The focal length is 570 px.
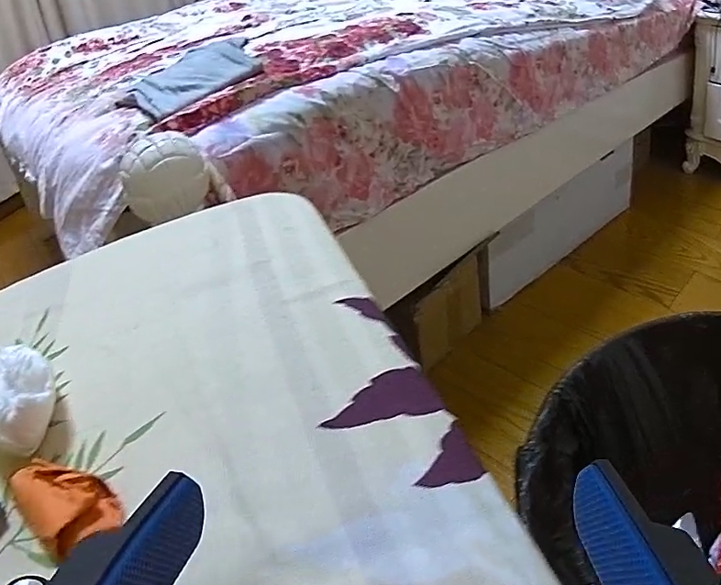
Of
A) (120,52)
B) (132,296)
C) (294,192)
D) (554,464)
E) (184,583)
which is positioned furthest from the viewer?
(120,52)

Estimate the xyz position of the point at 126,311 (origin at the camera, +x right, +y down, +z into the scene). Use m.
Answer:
(-0.132, 0.009, 0.298)

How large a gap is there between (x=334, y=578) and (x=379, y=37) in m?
0.824

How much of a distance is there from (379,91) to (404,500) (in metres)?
0.646

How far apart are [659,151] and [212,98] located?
5.522ft

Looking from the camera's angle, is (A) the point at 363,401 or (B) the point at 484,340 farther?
(B) the point at 484,340

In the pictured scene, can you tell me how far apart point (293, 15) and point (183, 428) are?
1.192 metres

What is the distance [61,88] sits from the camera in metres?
1.085

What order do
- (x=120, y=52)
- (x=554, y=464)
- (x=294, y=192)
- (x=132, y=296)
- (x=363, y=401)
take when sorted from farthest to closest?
(x=120, y=52)
(x=294, y=192)
(x=132, y=296)
(x=554, y=464)
(x=363, y=401)

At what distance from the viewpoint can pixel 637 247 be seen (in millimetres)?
1335

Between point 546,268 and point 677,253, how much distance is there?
373 millimetres

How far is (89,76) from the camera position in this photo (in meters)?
1.110

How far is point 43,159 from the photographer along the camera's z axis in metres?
0.803

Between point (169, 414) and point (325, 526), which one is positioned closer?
point (325, 526)

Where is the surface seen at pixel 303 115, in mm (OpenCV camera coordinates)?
(-71, -219, 669)

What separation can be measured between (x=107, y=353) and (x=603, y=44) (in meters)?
1.168

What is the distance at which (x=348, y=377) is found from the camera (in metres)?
0.232

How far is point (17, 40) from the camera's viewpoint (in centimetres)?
216.6

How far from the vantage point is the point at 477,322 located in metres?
1.184

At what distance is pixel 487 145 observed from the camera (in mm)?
911

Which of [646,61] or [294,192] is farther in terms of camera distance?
[646,61]

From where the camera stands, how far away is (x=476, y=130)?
88.8 centimetres

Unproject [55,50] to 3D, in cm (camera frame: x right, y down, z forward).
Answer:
(-107.6, -86.4, 164.6)
